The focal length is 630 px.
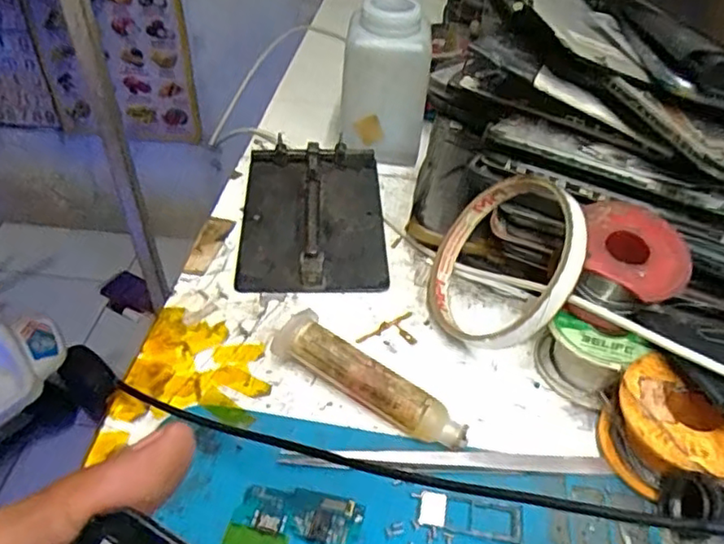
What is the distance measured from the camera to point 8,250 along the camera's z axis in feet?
5.84

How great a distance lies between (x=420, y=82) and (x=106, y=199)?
156.8 centimetres

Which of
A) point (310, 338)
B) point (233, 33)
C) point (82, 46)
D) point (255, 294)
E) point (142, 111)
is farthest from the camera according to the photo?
point (142, 111)

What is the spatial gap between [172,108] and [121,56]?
157 mm

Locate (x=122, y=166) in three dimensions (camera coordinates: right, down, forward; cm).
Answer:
(-43.4, -19.1, 114.0)

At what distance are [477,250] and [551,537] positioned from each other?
0.15 m

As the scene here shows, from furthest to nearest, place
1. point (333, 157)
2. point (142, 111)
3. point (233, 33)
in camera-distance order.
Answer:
1. point (142, 111)
2. point (233, 33)
3. point (333, 157)

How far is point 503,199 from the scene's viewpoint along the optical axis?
0.32m

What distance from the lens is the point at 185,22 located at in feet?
4.64

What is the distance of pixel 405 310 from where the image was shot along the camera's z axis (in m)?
0.32

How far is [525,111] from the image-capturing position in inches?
14.19

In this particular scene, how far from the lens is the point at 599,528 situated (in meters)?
0.24

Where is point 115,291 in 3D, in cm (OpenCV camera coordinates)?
(-63.2, 4.9, 161.3)

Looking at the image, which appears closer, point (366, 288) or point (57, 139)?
point (366, 288)

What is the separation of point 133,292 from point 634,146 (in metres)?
1.49

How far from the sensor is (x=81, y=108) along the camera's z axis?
5.084 ft

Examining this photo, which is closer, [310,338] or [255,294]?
[310,338]

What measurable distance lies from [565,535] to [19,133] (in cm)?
182.6

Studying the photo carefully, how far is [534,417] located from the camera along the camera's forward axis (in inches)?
10.85

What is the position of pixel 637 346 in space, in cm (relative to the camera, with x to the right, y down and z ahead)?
(11.6, 3.1, 26.5)

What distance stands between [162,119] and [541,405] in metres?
1.46

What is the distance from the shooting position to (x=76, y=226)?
180.2 cm

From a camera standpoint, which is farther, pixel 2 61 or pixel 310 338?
pixel 2 61
